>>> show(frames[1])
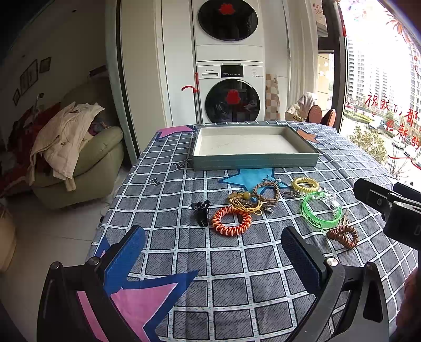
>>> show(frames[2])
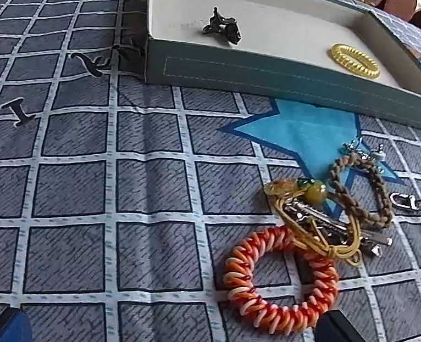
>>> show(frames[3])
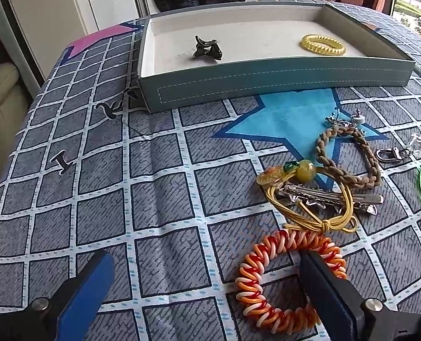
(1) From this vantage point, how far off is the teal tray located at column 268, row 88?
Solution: That's 20 cm.
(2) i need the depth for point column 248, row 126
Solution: About 18 cm.
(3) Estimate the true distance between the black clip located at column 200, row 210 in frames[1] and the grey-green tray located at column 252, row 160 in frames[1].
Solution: ~16 cm
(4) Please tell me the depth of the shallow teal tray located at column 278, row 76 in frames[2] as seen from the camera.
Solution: Roughly 23 cm.
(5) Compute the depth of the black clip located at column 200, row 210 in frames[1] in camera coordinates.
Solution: Looks like 23 cm.
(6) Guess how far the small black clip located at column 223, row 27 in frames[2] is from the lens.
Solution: The camera is 28 cm from the small black clip located at column 223, row 27 in frames[2].
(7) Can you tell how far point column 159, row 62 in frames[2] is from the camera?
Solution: Looks like 21 cm.
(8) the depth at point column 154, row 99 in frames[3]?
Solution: Point column 154, row 99 in frames[3] sits about 19 cm away.
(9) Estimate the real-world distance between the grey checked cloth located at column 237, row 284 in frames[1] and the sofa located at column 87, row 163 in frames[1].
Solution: 106 cm
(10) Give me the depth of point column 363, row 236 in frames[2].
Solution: Its depth is about 17 cm.
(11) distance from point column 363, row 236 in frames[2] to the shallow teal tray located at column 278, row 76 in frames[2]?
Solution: The distance is about 12 cm.
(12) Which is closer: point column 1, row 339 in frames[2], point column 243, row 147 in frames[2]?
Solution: Point column 1, row 339 in frames[2] is closer to the camera.
